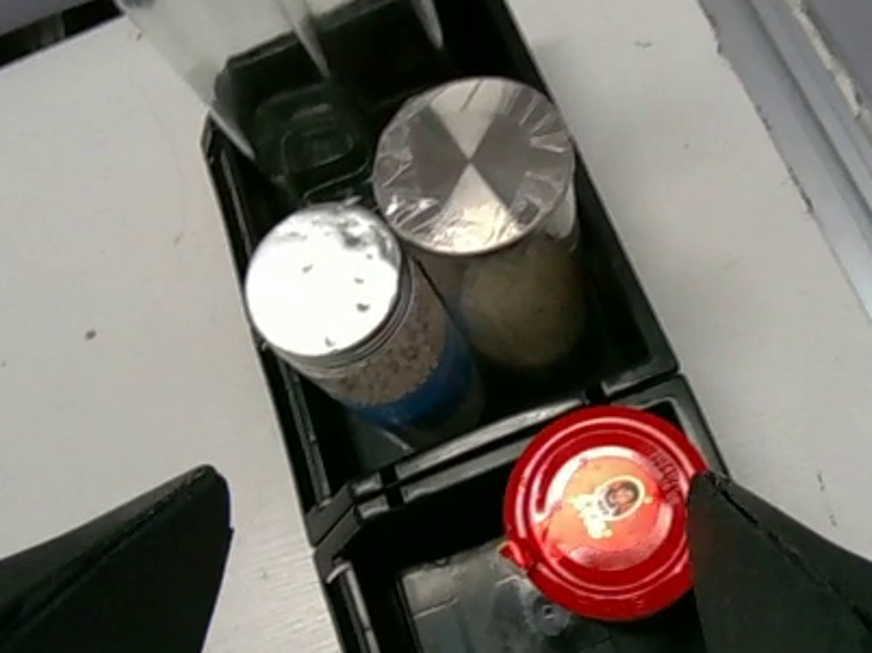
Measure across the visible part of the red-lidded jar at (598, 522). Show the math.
Actual size ≈ 6.5 cm
Edges: (590, 617), (609, 407)
Apparent size = √((609 - 590)² + (617 - 407)²) = 211 px
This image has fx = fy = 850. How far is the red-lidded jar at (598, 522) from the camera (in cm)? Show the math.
Distance from the camera = focal length × actual size / apparent size = 850 × 6.5 / 211 = 26.2 cm
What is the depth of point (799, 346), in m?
0.41
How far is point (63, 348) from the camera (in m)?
0.48
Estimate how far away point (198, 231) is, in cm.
49.1
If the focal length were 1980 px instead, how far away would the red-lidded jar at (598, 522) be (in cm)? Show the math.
Distance from the camera = focal length × actual size / apparent size = 1980 × 6.5 / 211 = 61.0 cm
